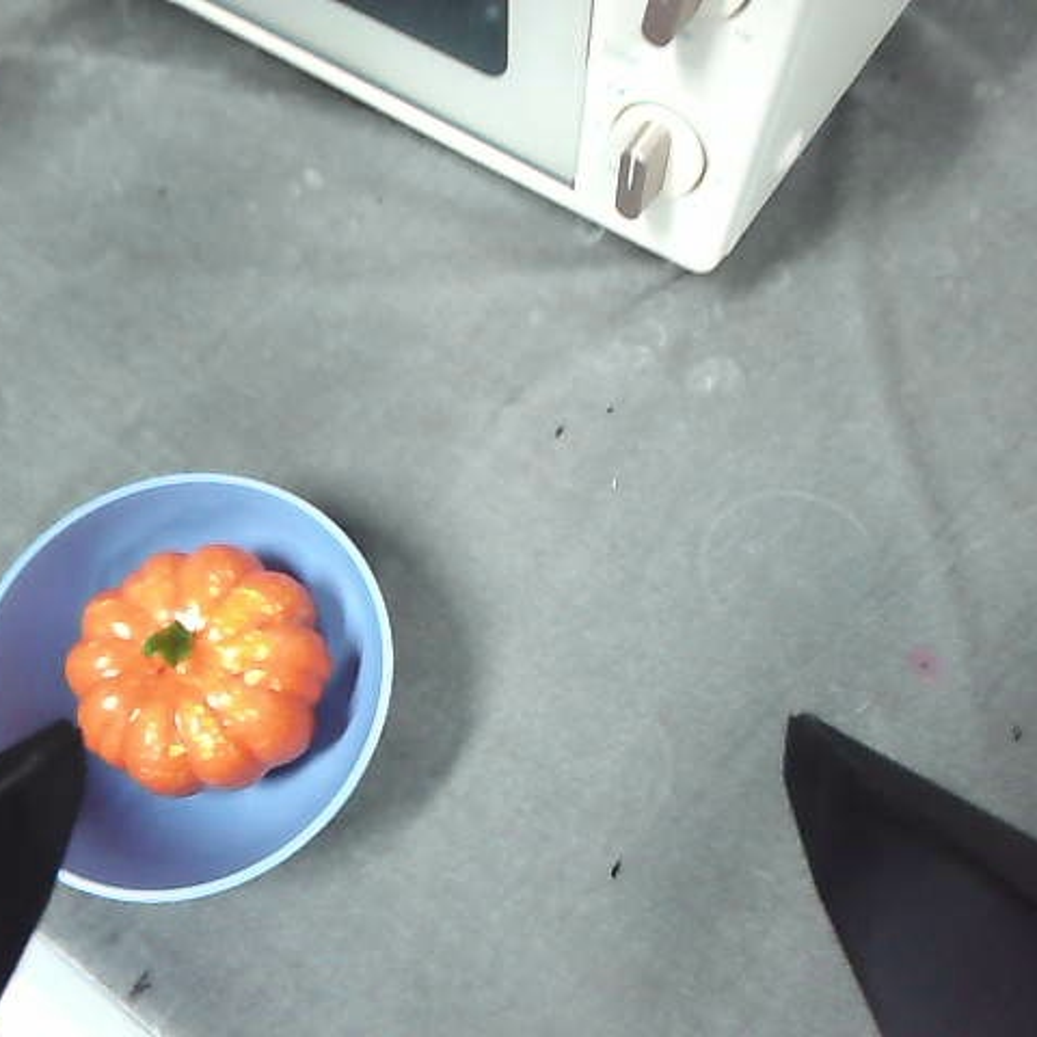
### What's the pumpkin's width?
The estimated width of the pumpkin is 0.077 metres.

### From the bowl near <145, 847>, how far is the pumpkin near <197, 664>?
Measured point to point, the bowl near <145, 847> and the pumpkin near <197, 664> are 0.061 metres apart.

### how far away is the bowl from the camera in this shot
The bowl sits 0.307 metres from the camera.

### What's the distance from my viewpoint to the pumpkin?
The picture puts the pumpkin at a depth of 0.302 metres.

